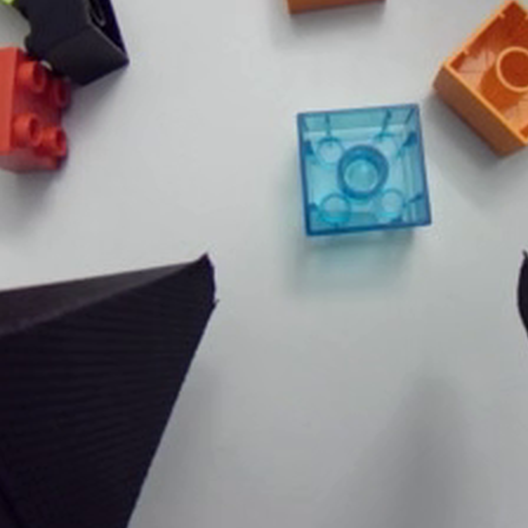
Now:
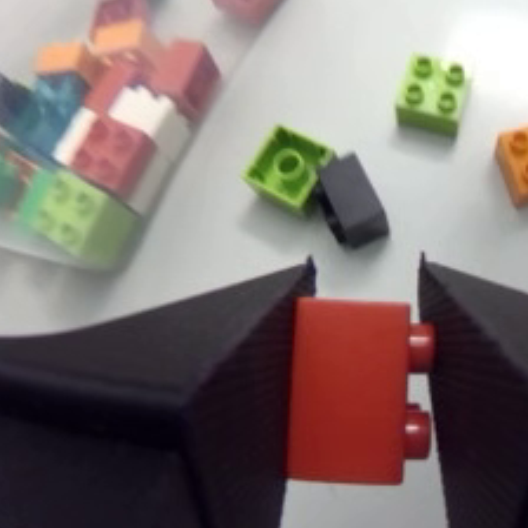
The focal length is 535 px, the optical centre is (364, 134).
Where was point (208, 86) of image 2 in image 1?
out of view
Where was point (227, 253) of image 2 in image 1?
out of view
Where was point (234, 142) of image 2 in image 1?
out of view
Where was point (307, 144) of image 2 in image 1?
out of view
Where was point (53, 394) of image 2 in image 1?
on the gripper
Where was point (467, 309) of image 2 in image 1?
on the gripper
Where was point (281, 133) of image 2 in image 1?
out of view
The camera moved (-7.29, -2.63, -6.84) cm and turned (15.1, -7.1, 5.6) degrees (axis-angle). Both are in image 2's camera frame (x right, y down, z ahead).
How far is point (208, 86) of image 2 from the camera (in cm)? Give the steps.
Same point in image 1: out of view, so can't triangulate
Estimated depth ≈ 26.8 cm
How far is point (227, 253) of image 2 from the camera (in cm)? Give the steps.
Same point in image 1: out of view, so can't triangulate
Estimated depth ≈ 24.5 cm
